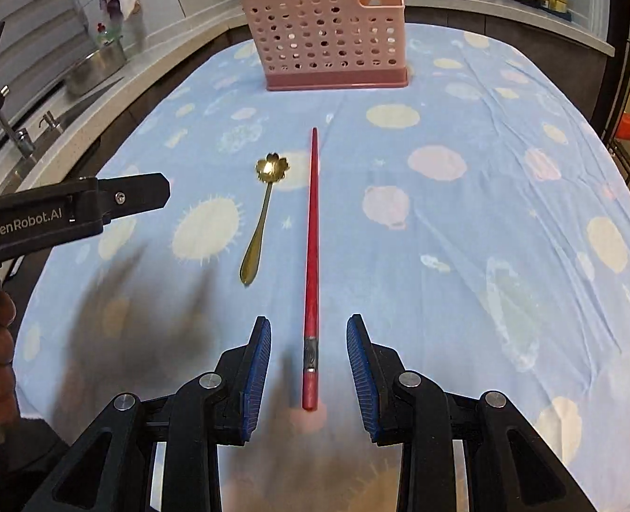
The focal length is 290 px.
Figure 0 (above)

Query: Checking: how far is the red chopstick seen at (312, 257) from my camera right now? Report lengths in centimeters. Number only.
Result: 18.6
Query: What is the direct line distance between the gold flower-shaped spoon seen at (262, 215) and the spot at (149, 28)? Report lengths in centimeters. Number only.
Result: 107.1
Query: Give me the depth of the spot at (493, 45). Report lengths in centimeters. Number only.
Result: 36.2
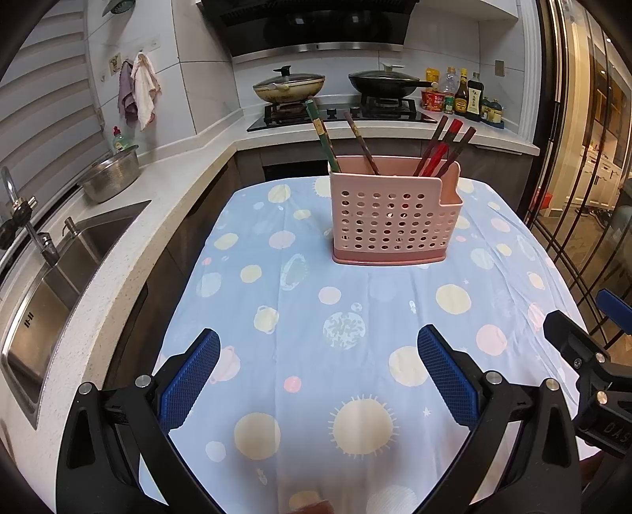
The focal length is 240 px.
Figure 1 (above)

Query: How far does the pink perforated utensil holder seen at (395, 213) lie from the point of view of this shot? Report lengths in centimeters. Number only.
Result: 29.4
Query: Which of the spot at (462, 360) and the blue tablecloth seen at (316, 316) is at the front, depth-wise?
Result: spot at (462, 360)
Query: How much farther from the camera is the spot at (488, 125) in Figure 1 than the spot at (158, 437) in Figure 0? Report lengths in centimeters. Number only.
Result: 79.2
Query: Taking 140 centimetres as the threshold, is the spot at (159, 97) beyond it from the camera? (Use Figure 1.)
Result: no
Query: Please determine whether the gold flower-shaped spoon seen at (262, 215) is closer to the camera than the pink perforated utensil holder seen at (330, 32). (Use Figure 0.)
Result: yes
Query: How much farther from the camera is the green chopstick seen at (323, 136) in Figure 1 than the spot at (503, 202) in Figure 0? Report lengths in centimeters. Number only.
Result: 4.2
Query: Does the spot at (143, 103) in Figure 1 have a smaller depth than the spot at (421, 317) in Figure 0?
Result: no
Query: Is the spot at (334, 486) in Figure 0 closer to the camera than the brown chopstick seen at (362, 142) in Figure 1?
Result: yes
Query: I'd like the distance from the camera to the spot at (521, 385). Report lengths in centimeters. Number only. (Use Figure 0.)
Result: 11.8
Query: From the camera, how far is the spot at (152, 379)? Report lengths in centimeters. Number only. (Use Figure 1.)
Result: 6.4
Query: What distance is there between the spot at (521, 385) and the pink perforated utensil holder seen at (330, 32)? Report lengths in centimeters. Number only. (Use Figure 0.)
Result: 36.0
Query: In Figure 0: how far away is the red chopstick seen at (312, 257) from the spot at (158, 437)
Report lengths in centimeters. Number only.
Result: 14.0
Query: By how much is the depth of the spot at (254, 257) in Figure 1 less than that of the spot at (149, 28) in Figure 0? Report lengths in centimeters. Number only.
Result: 29.0
